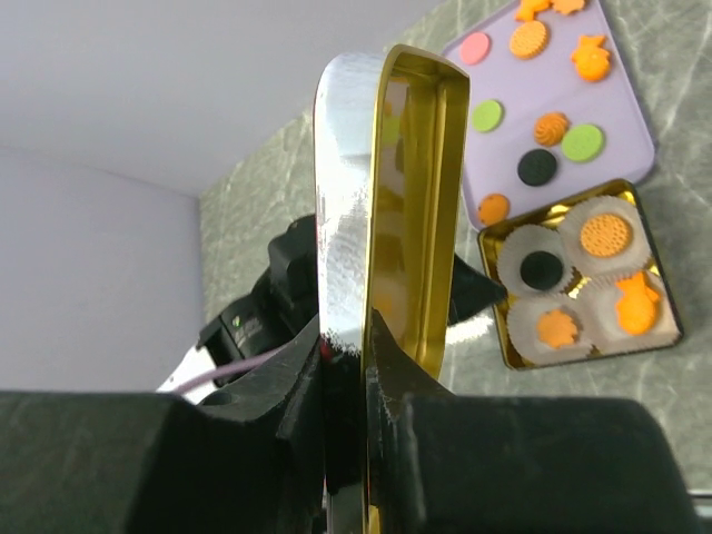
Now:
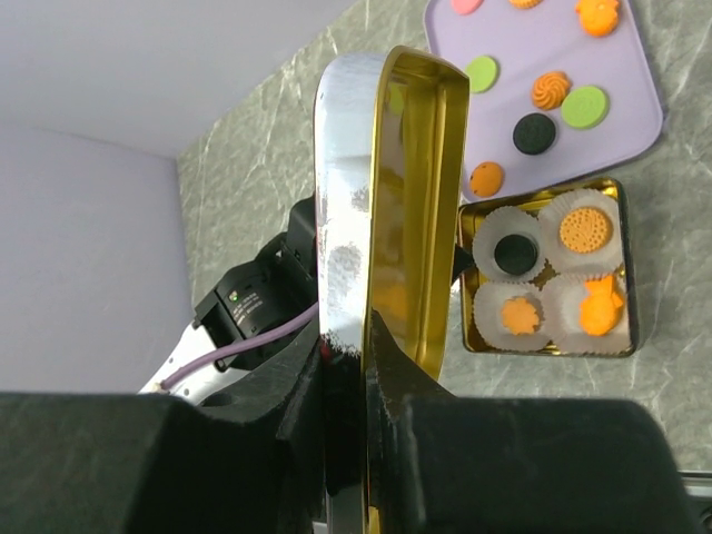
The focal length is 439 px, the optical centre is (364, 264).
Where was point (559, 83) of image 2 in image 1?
[558, 123]
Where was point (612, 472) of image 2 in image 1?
on the gripper
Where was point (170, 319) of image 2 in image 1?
[183, 347]
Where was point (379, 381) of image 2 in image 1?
on the gripper
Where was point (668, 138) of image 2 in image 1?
[660, 169]
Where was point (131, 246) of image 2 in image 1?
[152, 277]
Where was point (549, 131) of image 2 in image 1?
[550, 165]
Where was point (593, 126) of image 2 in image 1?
[591, 159]
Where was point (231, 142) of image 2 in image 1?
[253, 181]
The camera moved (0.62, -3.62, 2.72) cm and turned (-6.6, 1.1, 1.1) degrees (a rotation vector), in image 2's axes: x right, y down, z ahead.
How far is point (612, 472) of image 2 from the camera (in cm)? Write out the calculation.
In image 1: it moves with the camera, so can't triangulate
Depth by eye ~ 3.0 cm
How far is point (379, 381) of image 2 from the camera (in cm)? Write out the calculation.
In image 1: it moves with the camera, so can't triangulate
Depth by eye ~ 8.5 cm
